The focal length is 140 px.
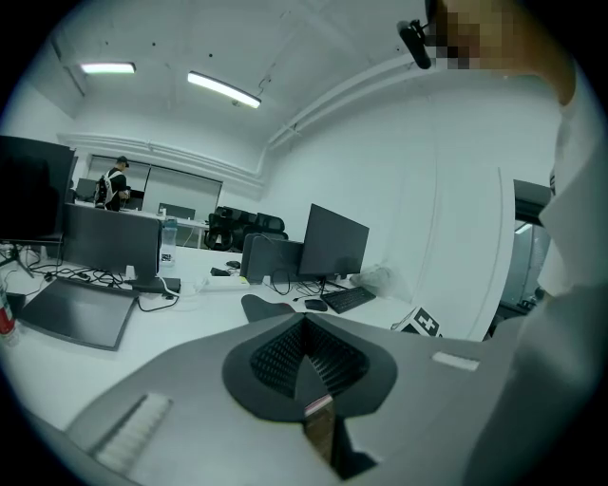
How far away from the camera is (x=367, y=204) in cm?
133.7

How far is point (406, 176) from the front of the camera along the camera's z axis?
1.048 metres

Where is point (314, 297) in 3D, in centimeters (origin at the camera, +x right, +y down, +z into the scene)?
(6.3, 28.9, 71.6)

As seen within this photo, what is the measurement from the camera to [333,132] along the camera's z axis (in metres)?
1.848

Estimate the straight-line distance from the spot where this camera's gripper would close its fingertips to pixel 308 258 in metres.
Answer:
0.589

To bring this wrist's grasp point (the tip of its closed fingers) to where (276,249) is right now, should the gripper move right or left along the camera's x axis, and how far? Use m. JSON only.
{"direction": "left", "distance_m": 0.138}

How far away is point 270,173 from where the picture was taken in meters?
3.433

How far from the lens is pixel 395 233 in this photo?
1093mm

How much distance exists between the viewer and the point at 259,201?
3.619 metres

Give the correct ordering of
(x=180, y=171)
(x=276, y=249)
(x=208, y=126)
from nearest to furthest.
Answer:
(x=276, y=249), (x=208, y=126), (x=180, y=171)

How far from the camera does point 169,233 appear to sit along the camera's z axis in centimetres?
54.5

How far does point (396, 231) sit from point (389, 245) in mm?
134

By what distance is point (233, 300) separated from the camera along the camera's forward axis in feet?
1.687

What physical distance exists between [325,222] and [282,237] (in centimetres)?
92.0

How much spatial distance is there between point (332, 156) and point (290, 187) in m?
1.010

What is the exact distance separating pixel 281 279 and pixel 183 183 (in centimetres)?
360.6

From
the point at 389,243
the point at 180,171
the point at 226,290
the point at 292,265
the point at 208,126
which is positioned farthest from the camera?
the point at 180,171

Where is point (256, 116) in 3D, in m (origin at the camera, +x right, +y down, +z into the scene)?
(-0.986, -2.724, 2.408)

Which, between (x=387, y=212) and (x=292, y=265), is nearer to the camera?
(x=292, y=265)

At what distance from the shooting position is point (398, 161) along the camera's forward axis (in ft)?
3.617

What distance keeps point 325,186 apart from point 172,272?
1.840 m

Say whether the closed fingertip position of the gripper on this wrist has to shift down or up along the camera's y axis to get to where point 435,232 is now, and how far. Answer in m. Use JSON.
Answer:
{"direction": "up", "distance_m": 0.131}

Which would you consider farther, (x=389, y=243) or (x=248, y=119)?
(x=248, y=119)

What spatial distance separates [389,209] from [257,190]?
129.19 inches

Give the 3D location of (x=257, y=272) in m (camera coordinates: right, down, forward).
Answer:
(-0.221, 0.151, 0.679)

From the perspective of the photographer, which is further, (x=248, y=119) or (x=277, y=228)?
(x=248, y=119)

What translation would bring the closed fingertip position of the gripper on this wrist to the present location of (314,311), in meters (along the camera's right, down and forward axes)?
(0.045, 0.251, 0.477)
